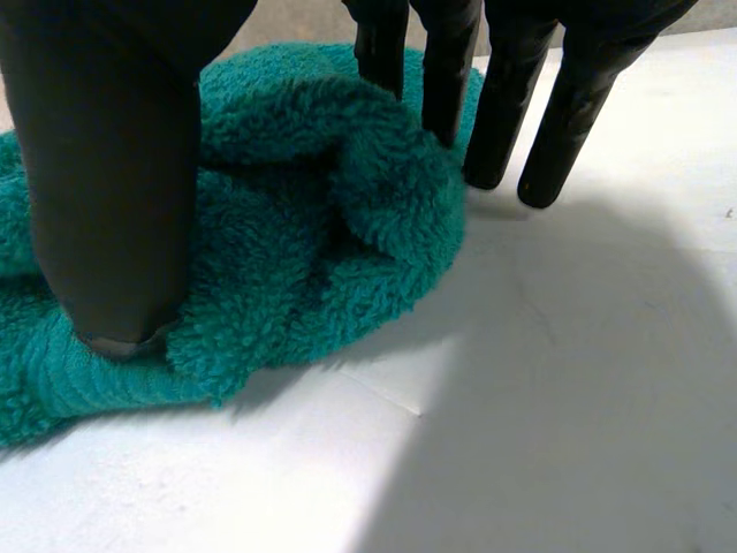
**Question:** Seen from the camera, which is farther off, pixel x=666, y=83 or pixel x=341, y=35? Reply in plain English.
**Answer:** Pixel x=341, y=35 is further away.

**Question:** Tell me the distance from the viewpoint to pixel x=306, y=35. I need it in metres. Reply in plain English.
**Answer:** Roughly 0.722 m.

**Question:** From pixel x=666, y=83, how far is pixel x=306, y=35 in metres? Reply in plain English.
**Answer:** They're about 0.585 m apart.

